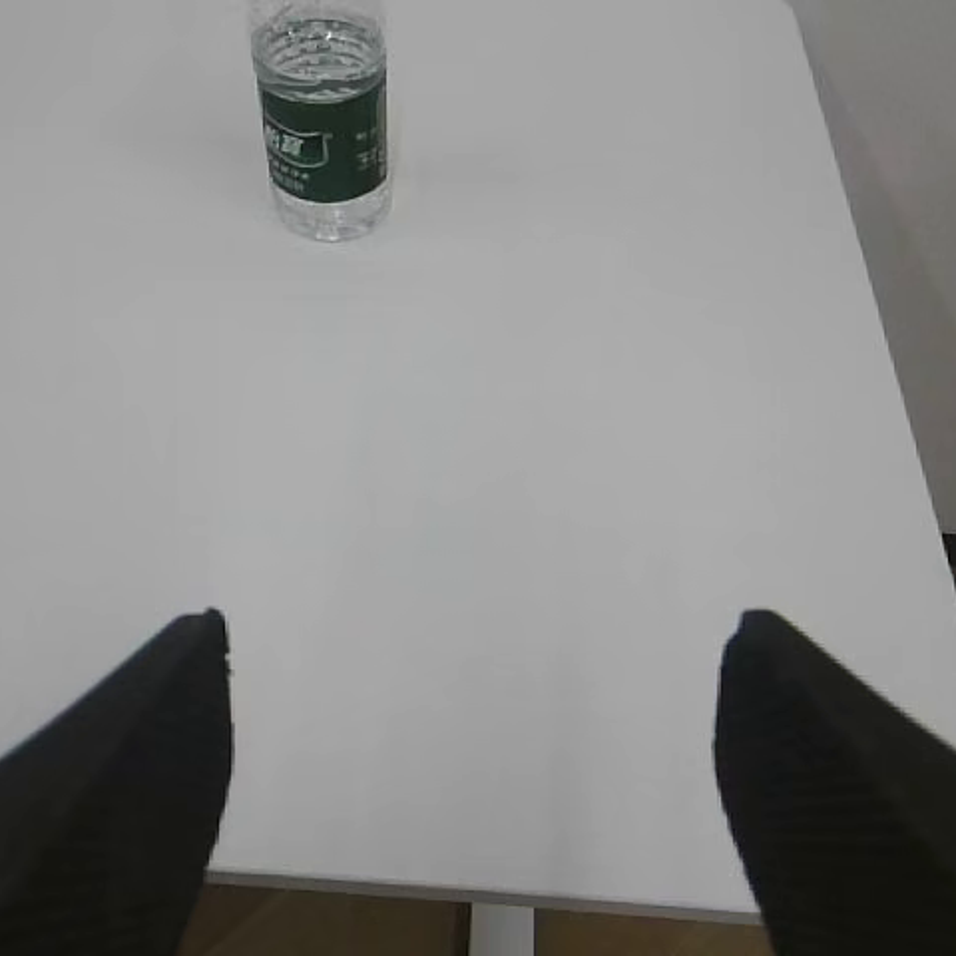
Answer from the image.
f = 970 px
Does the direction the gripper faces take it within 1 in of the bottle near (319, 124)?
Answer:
no
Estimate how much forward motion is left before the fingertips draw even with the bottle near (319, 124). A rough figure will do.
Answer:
14 in.
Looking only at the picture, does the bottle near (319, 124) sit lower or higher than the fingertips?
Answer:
Higher.
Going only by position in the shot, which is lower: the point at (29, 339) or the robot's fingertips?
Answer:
The robot's fingertips.
